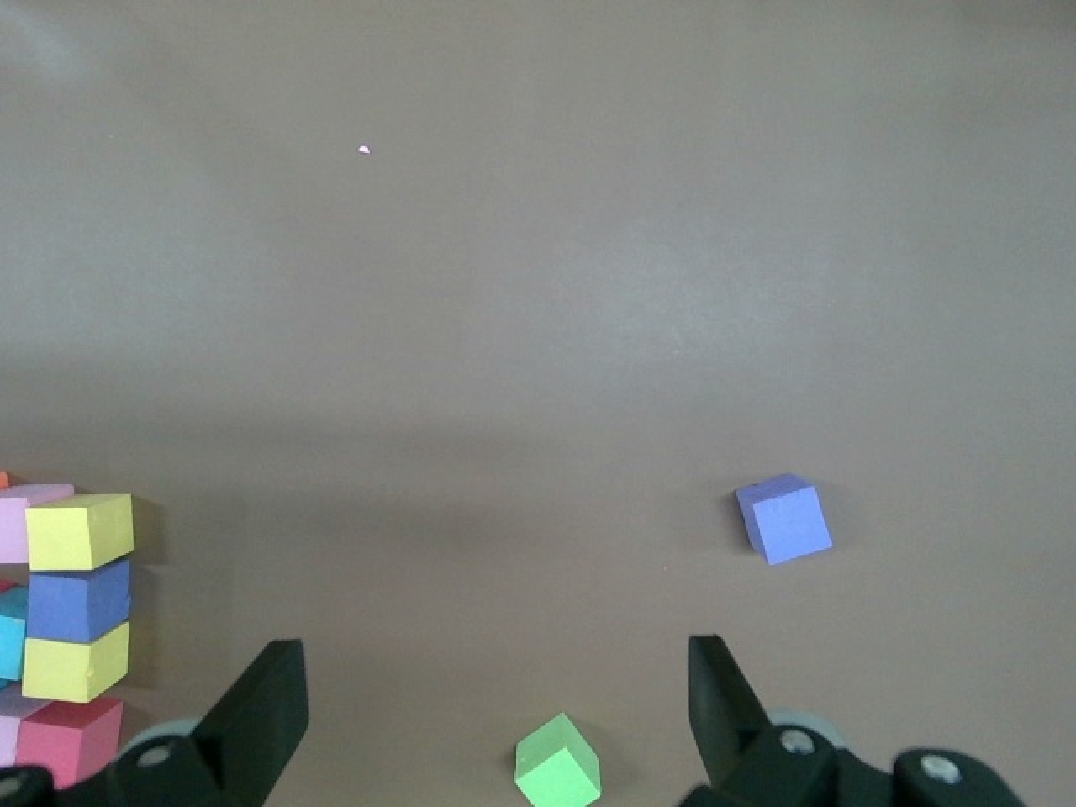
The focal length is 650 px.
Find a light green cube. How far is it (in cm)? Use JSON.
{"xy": [559, 774], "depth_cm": 61.1}
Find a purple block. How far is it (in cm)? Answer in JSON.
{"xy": [21, 496], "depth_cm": 61.3}
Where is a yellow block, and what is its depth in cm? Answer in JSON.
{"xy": [76, 533], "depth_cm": 59.5}
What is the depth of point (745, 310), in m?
0.622
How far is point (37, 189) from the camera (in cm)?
63.6
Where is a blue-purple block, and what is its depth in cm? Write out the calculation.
Pixel: (782, 508)
Opposite edges: (772, 480), (795, 557)
Size in pixels = sqrt((795 - 772)^2 + (557 - 480)^2) = 80 px
Real size ≈ 7.3 cm
Depth = focal length * real size / size in pixels = 650 * 7.3 / 80 = 59.3 cm
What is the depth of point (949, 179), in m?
0.604
